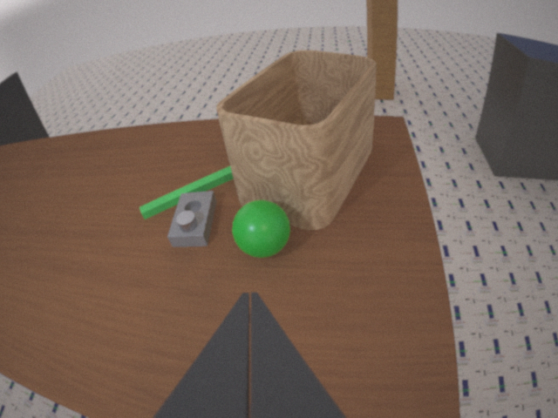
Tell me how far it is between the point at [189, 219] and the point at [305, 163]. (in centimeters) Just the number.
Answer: 16
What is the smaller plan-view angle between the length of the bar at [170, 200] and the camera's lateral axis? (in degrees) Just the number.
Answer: 30
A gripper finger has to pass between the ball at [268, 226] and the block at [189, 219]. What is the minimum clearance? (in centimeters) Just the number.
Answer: 4
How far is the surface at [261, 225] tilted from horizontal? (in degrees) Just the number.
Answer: 37
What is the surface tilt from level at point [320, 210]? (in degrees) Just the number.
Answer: 90
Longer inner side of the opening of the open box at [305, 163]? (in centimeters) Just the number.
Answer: 21
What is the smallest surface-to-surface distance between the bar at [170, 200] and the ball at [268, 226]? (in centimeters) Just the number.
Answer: 11
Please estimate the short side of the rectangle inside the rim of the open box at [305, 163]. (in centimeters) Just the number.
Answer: 13
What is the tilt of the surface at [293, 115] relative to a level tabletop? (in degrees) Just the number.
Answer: 90
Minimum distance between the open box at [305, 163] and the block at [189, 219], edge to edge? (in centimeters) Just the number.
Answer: 3
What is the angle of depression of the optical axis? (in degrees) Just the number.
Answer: 45
